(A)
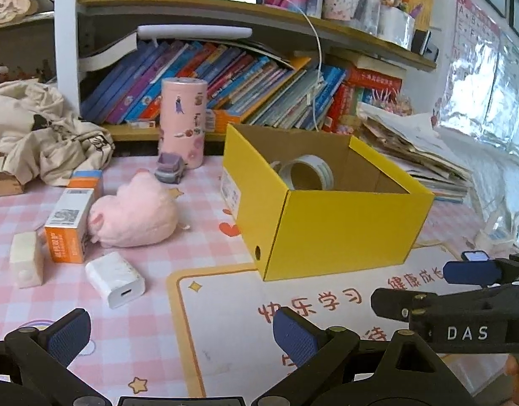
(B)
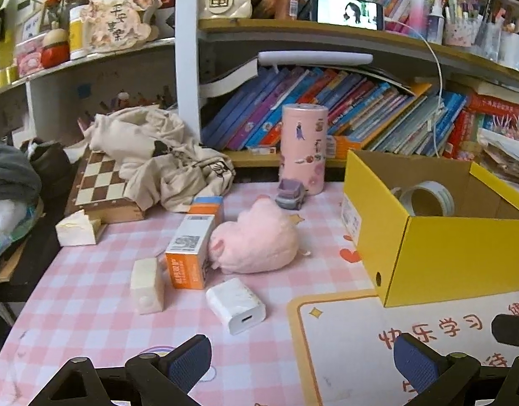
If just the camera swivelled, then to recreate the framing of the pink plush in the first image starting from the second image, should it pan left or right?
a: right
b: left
a
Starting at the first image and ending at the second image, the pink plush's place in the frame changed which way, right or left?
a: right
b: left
a
